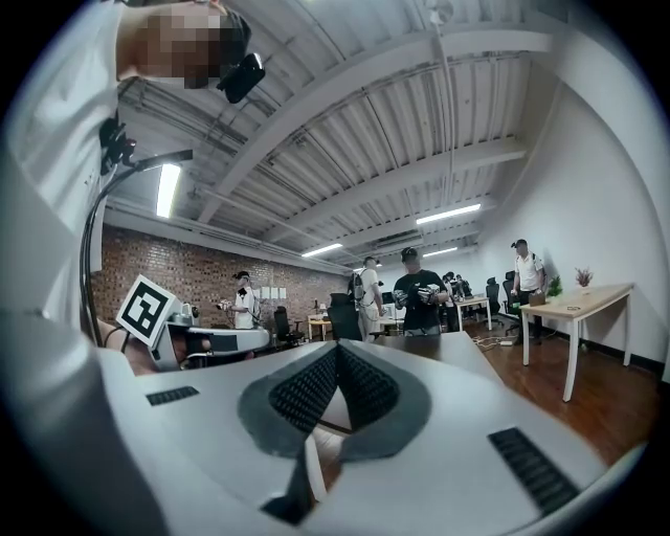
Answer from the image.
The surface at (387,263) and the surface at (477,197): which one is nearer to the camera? The surface at (477,197)
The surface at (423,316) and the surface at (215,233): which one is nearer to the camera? The surface at (423,316)
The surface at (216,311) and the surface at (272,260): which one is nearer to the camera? The surface at (216,311)
